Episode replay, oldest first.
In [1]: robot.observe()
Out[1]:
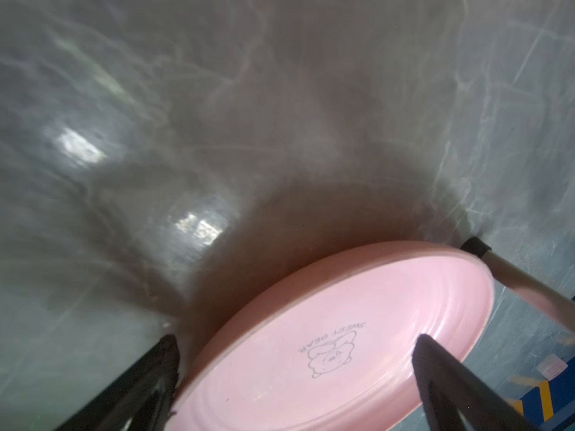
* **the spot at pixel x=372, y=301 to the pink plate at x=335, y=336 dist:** 3.0 cm.
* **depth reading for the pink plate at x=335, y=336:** 14.3 cm.
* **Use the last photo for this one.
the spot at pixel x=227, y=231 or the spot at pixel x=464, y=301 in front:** The spot at pixel x=227, y=231.
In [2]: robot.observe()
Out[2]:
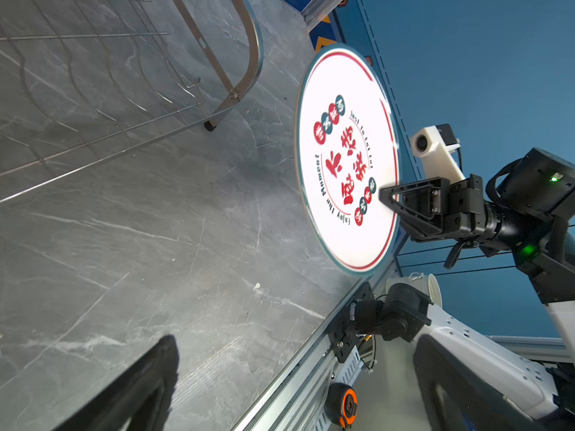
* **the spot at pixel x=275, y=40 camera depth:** 56.6 cm.
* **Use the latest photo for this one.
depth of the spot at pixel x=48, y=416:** 20.1 cm.
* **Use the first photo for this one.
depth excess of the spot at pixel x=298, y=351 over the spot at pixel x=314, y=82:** 6.1 cm.
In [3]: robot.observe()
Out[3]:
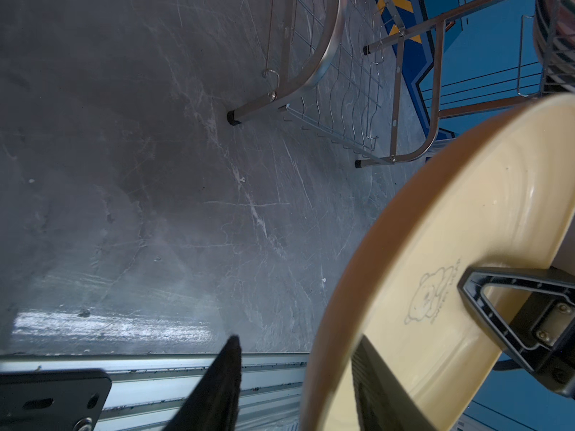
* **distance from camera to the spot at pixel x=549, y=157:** 12.4 cm.
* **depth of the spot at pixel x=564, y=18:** 19.2 cm.
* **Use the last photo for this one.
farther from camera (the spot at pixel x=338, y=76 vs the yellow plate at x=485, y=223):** The spot at pixel x=338, y=76.
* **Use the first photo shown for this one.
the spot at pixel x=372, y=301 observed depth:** 13.4 cm.
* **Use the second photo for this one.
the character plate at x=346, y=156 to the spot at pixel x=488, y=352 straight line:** 40.0 cm.
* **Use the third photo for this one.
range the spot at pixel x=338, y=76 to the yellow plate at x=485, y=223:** 39.8 cm.
